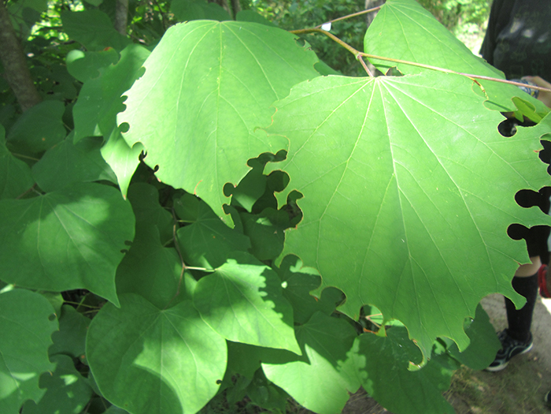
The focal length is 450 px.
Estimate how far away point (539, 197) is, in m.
1.317
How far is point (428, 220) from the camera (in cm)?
61.3
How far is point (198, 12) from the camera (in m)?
1.114
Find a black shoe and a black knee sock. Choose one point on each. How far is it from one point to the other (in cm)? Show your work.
Black shoe: at (509, 350), depth: about 174.0 cm
Black knee sock: at (526, 311), depth: about 167.6 cm
Offset in the image plane: about 16.6 cm
Depth offset = 174.0 - 167.6 = 6.4 cm
Distance = sqrt(offset in the image plane^2 + depth offset^2) = sqrt(16.6^2 + 6.4^2) = 17.8 cm
